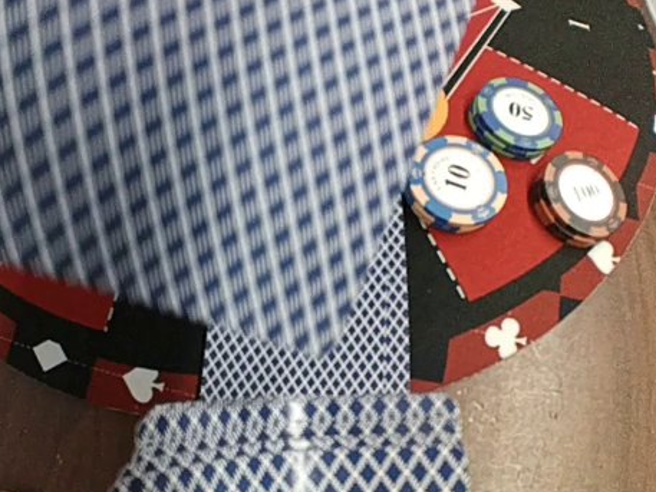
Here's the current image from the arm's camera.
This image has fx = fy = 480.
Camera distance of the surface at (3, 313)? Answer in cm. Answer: 16.9 cm
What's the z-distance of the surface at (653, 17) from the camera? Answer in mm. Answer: 249 mm
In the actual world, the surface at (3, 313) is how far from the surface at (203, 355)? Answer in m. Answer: 0.092 m
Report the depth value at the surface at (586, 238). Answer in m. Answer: 0.174 m
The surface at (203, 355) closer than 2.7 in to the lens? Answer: no
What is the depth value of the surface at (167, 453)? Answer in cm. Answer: 6.1 cm
